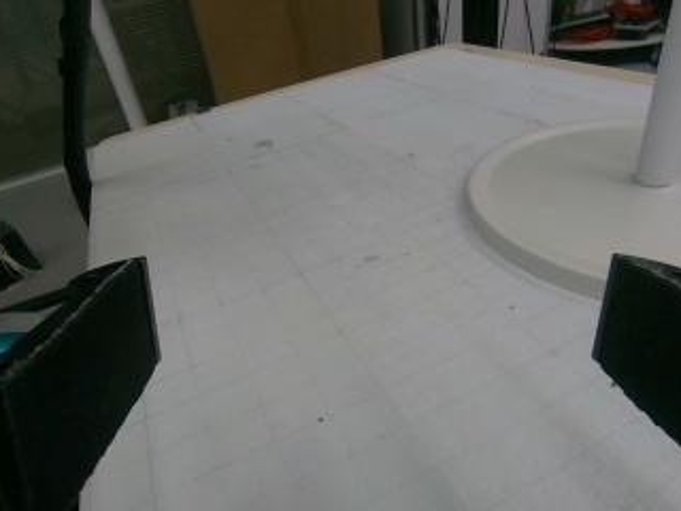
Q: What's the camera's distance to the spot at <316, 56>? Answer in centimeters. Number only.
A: 190.9
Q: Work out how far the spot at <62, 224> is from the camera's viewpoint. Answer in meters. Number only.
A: 2.268
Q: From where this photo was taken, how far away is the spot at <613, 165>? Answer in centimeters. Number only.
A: 29.8
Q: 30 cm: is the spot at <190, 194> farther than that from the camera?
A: Yes.
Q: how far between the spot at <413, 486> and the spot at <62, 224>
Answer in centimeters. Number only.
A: 255.6
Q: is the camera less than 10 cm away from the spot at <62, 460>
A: Yes.
